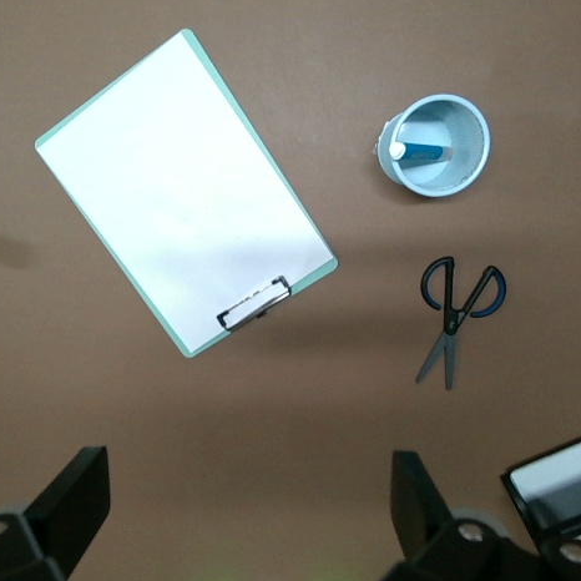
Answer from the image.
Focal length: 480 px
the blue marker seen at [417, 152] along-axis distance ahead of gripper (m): 0.301
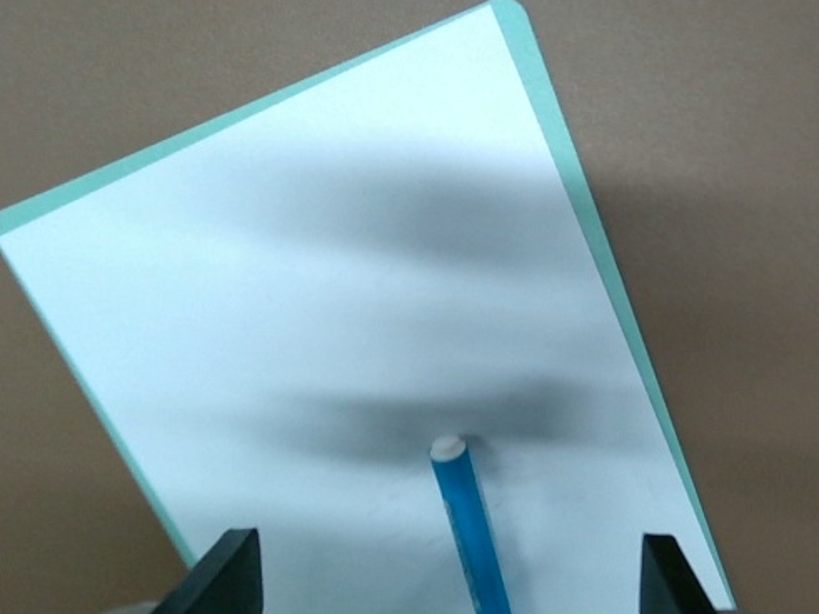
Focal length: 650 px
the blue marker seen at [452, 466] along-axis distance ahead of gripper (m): 0.098
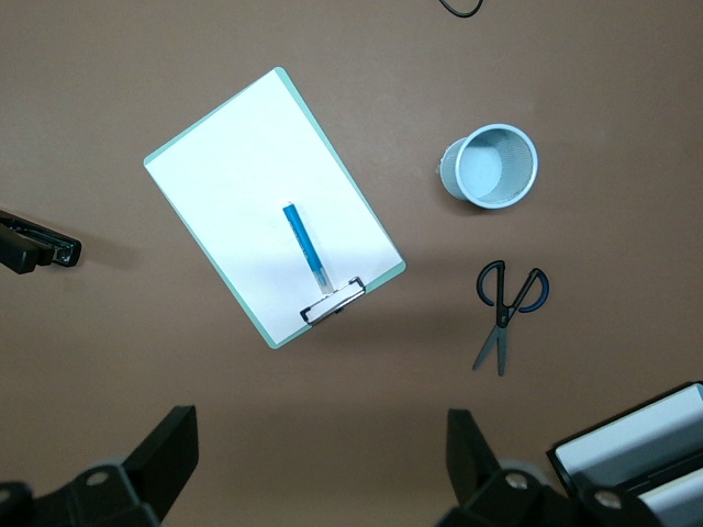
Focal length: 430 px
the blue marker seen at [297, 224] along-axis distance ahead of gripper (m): 0.397
